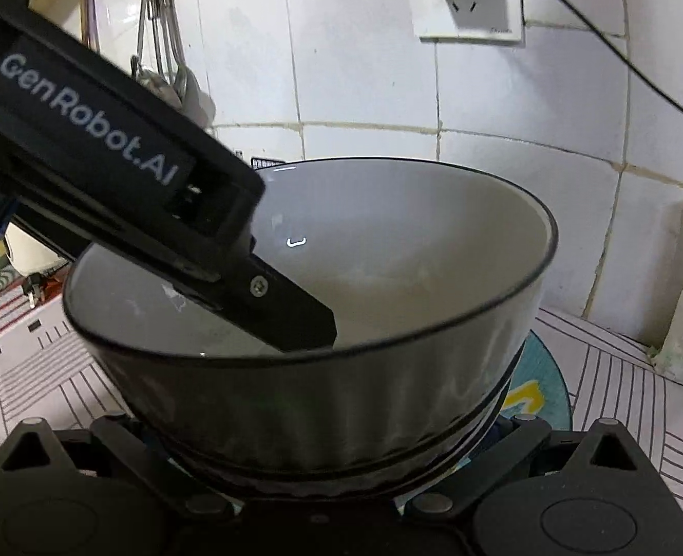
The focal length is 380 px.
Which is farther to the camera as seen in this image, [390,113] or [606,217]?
[390,113]

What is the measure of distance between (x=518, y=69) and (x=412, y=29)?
0.08 m

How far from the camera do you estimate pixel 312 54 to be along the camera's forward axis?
267 mm

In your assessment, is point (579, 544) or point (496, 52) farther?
point (496, 52)

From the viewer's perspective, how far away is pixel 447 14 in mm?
199

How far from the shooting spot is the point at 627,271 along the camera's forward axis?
0.681 ft

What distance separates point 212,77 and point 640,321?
17.38 inches

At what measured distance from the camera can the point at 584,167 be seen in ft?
0.66

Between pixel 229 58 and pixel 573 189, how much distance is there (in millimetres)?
321

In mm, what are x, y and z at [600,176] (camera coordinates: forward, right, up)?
(196, 165, 67)

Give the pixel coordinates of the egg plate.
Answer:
[538, 388]

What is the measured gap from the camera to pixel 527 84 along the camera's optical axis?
0.647 ft

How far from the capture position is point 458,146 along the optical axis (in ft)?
0.81

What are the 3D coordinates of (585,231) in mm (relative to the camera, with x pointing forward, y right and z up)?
(218, 164, 33)

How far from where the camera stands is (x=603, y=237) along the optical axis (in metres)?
0.21

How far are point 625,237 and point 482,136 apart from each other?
11.8 centimetres

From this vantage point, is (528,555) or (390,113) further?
(390,113)

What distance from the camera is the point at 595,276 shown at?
0.22 meters
